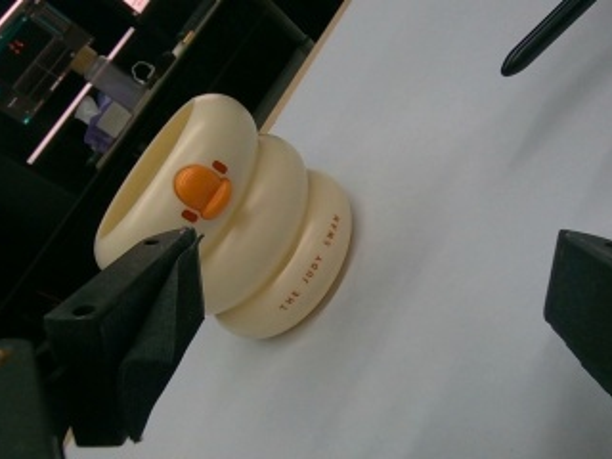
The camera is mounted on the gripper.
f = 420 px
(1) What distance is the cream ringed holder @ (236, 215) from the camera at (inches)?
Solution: That's 7.0in.
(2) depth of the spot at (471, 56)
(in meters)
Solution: Its depth is about 0.229m.
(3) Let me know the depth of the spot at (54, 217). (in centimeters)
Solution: Roughly 159.2cm from the viewpoint.
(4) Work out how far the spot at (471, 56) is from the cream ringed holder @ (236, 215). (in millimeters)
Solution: Just about 162mm.
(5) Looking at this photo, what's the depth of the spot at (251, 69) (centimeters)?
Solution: About 171.3cm from the camera.
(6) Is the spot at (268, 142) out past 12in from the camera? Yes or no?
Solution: No
